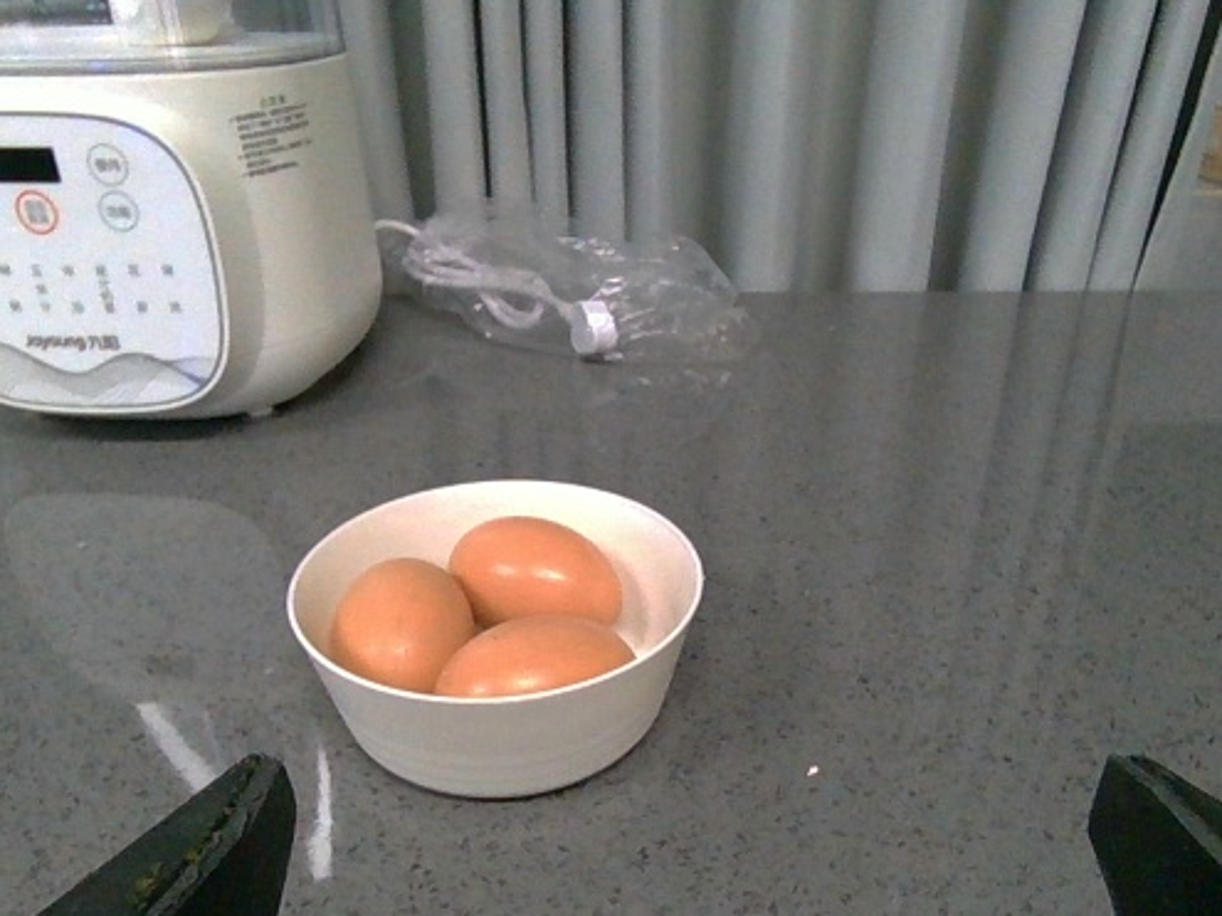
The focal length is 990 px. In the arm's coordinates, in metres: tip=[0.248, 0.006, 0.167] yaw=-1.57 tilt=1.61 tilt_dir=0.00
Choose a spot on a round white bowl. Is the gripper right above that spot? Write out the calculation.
Round white bowl: pixel (497, 724)
Spot straight below the gripper: below the image
Gap right in the image ≈ -0.034 m
Gap up in the image ≈ 0.117 m
Image right, in the arm's axes = (cos(yaw), sin(yaw)) = (cos(-1.57), sin(-1.57)) = (0.001, -1.000)
Image up, in the arm's axes = (-sin(yaw), cos(yaw)) = (1.000, 0.001)
Move = gap right × image right + gap up × image up = -0.034 × (0.001, -1.000) + 0.117 × (1.000, 0.001) = (0.117, 0.034) m
New position = tip + move = (0.248, 0.006) + (0.117, 0.034) = (0.365, 0.040) m
Length of the move = √(0.117² + 0.034²) = 0.122 m
Lined up (within 0.02 m)? 0.122 ≥ 0.02, so no
